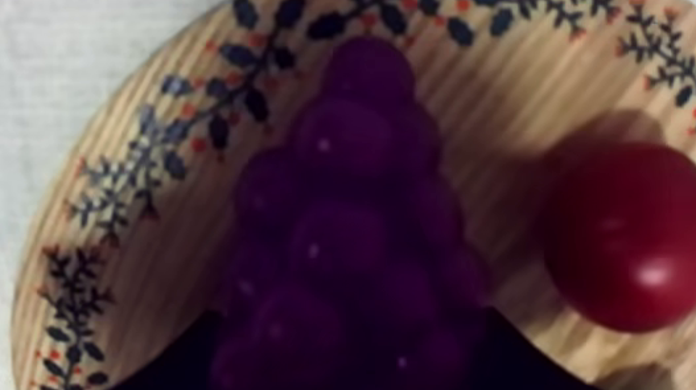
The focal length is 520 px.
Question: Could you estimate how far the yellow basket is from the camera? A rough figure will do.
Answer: yellow basket not visible

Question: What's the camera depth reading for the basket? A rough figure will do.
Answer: no basket visible

Question: Using depth, how far is the small red fruit @ (634, 237) from point (585, 28)? A rough figure will do.
Answer: 5 centimeters

Question: Is a round wooden board visible? Answer yes or no.
Answer: yes

